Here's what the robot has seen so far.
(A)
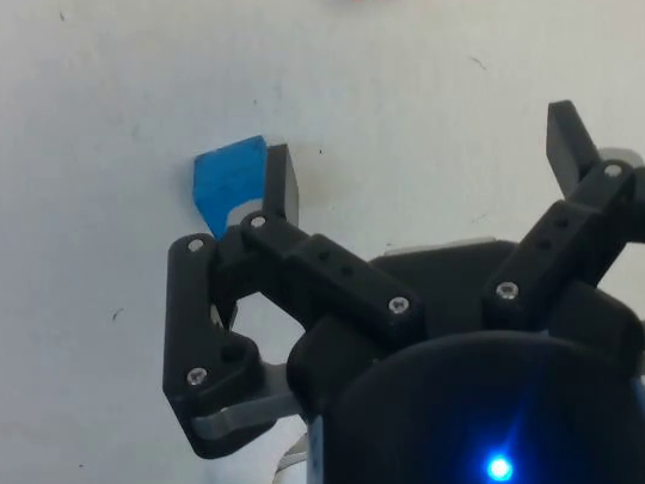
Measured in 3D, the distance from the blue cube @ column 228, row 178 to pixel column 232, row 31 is 3.5 inches.
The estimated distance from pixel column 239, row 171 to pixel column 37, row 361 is 10.9 inches.
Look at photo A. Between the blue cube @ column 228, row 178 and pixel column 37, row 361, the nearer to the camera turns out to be the blue cube @ column 228, row 178.
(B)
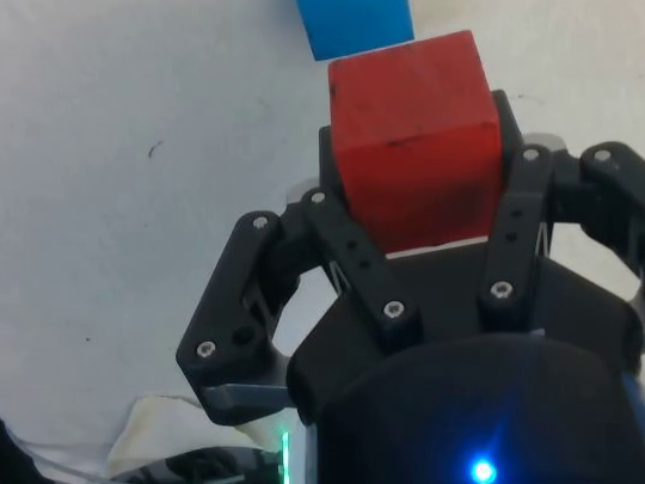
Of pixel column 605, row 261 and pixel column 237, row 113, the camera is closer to pixel column 237, row 113.
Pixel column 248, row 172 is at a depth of 18.6 inches.
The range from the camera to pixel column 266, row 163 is 18.3 inches.
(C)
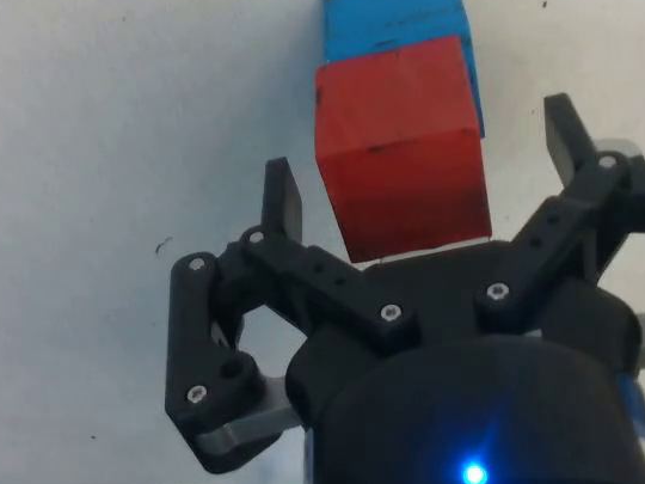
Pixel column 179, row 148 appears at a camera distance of 13.3 inches.
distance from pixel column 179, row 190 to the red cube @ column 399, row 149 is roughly 7.2 inches
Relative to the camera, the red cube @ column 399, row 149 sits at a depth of 7.8 inches.
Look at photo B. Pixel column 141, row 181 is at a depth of 18.7 inches.
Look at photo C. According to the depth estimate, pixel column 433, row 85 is 8.2 inches from the camera.
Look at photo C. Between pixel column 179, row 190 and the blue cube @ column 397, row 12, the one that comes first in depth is the blue cube @ column 397, row 12.
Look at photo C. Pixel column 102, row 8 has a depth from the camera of 11.3 inches.
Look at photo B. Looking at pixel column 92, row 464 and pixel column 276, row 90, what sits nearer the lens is pixel column 276, row 90.
